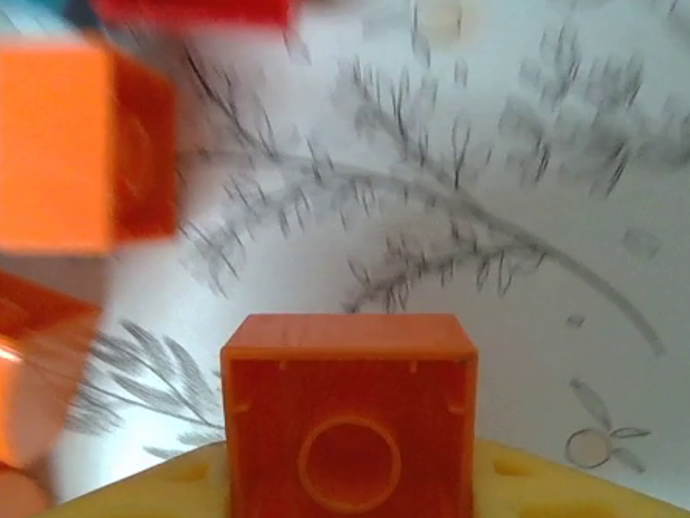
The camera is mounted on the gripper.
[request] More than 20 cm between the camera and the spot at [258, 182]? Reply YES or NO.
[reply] NO
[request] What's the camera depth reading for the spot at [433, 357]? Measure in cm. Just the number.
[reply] 7.3
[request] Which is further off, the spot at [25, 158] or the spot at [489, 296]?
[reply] spot at [489, 296]
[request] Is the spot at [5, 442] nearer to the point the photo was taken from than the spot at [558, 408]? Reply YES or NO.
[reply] YES
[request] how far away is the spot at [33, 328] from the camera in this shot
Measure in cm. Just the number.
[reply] 10.2
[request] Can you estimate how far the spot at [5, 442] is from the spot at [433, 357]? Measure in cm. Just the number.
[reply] 7.5
